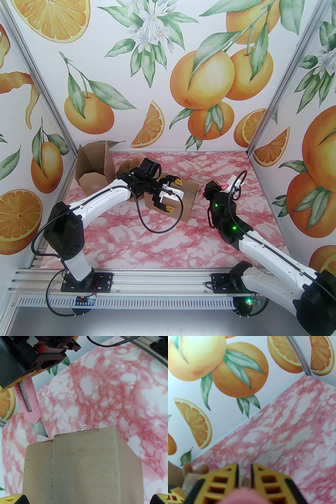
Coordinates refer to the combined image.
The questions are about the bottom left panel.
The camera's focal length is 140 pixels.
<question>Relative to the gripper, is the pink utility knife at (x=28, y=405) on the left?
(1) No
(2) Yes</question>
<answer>(2)</answer>
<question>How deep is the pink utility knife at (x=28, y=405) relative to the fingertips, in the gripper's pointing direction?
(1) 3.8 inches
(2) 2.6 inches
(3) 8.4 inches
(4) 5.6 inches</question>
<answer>(1)</answer>
